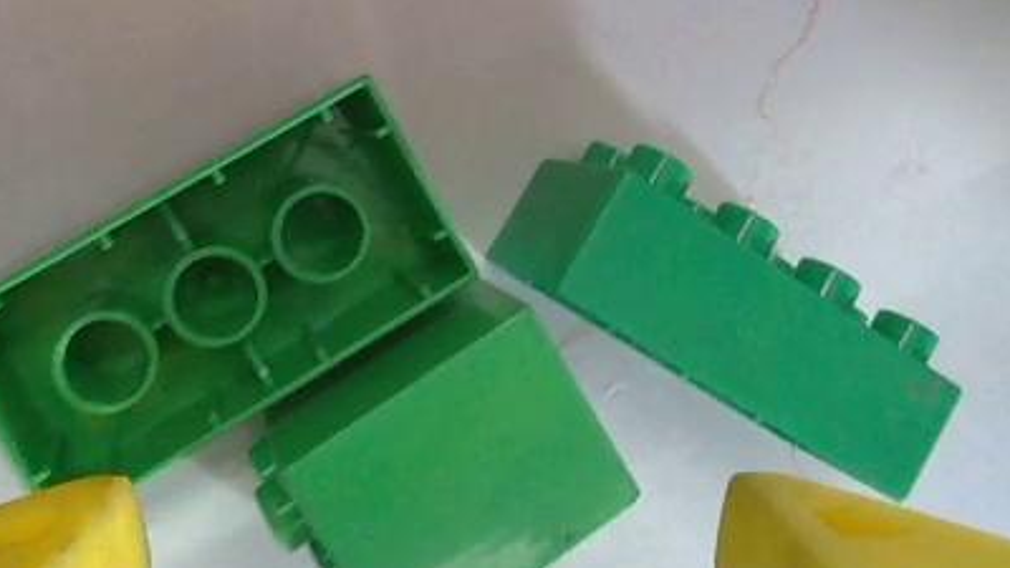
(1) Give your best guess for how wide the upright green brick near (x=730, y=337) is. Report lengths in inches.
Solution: 0.9in
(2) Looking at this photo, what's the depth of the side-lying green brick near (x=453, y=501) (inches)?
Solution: 5.0in
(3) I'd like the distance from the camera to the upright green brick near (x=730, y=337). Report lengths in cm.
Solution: 13.4cm
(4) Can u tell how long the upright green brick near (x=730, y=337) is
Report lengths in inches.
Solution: 2.7in
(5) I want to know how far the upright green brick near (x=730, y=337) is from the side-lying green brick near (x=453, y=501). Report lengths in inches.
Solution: 1.7in
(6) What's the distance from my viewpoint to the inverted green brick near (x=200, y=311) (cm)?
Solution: 13.1cm
